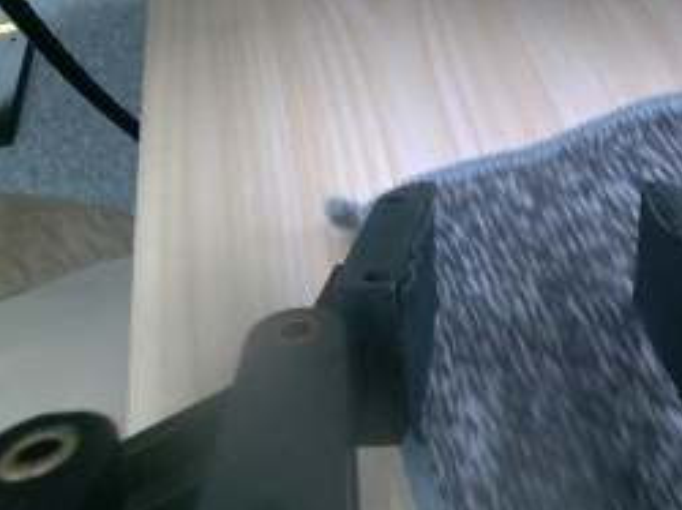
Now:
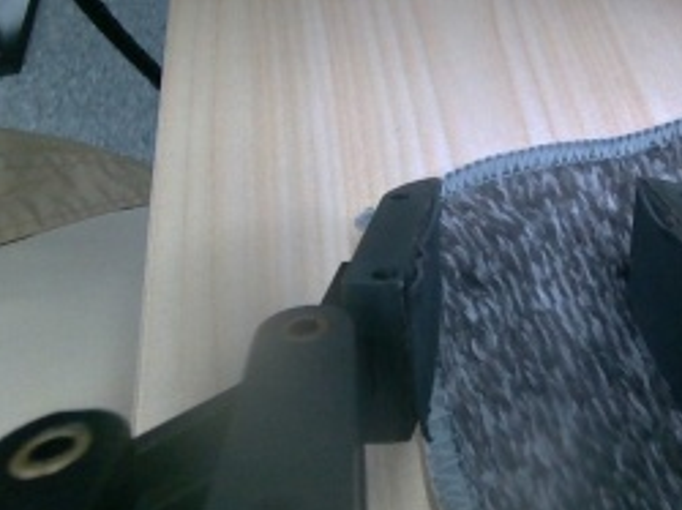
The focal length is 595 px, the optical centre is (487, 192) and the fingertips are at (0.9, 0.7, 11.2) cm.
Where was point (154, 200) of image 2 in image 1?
[137, 235]
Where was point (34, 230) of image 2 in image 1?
[24, 285]
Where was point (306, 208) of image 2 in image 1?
[269, 230]
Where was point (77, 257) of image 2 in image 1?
[67, 305]
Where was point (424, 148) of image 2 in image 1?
[369, 170]
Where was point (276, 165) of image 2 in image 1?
[242, 195]
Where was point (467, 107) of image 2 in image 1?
[405, 132]
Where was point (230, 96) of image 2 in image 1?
[200, 139]
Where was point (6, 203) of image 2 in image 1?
out of view
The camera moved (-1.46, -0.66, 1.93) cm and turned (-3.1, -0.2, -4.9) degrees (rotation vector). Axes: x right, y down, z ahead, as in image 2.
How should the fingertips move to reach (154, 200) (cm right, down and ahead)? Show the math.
Same point in image 1: (137, 235)
Lens distortion: small
Corrected for the turn = (137, 235) rotated by (3.1, 0.2, 4.9) degrees = (139, 173)
Disparity in y = 173 - 200 = -27 px
Pixels from centre = 173 - 192 = -19 px
Depth = (focal length · move down - pixels from centre · move ahead) / disparity = (595 · (-0.66) - (-19) · 1.93) / (-27) = (-392.7 - (-36.67)) / (-27) = -356.03 / (-27) = 13.2 cm
Right of the camera = (x - centre x) · depth / focal length = (154 - 487) · 13.2 / 595 = -7.4 cm
Down from the camera = (y - centre y) · depth / focal length = (200 - 192) · 13.2 / 595 = 0.2 cm
Offset = (right, down, depth) - fingertips = (-7.4, 0.2, 13.2) - (0.9, 0.7, 11.2) = (-8.3, -0.5, 2.0) cm
Between the fingers? no
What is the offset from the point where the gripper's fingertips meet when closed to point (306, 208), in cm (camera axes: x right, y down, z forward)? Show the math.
Same point in image 1: (269, 230)
Lens distortion: small
Corrected for the turn = (269, 230) rotated by (3.1, 0.2, 4.9) degrees = (271, 179)
Disparity in x = 271 - 306 = -35 px
Pixels from centre = 271 - 487 = -216 px
Depth = (focal length · move right - pixels from centre · move ahead) / disparity = (595 · (-1.46) - (-216) · 1.93) / (-35) = (-868.7 - (-416.88)) / (-35) = -451.82 / (-35) = 12.9 cm
Right of the camera = (x - centre x) · depth / focal length = (306 - 487) · 12.9 / 595 = -3.9 cm
Down from the camera = (y - centre y) · depth / focal length = (208 - 192) · 12.9 / 595 = 0.3 cm
Offset = (right, down, depth) - fingertips = (-3.9, 0.3, 12.9) - (0.9, 0.7, 11.2) = (-4.8, -0.4, 1.7) cm
Between the fingers? no
